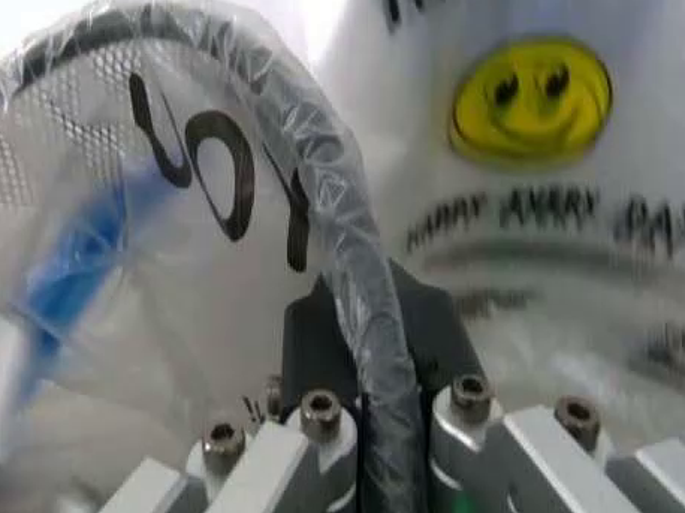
**Question:** How big is the depth gap between the spot at pixel (625, 190) and the trash bin at (356, 320)?
**Answer:** The depth of the spot at pixel (625, 190) minus the depth of the trash bin at (356, 320) comes out to 209 millimeters.

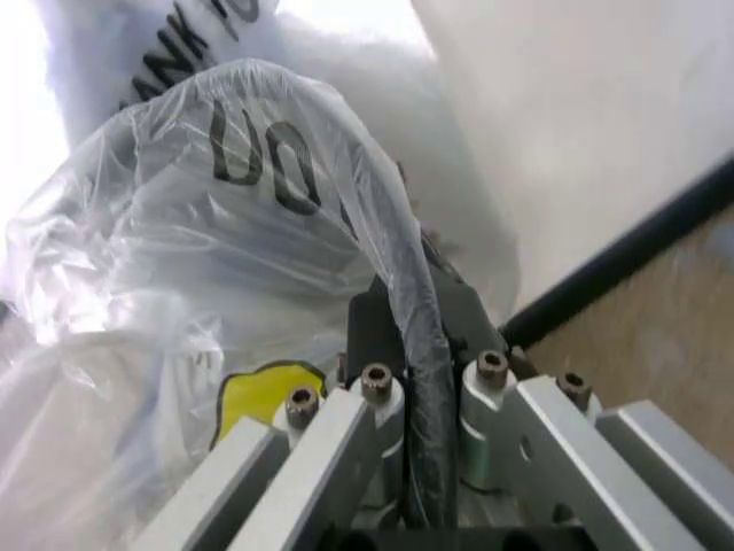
**Question:** How big is the depth gap between the spot at pixel (607, 172) and the garbage bag at (229, 230)?
**Answer:** The depth of the spot at pixel (607, 172) minus the depth of the garbage bag at (229, 230) comes out to 224 millimeters.

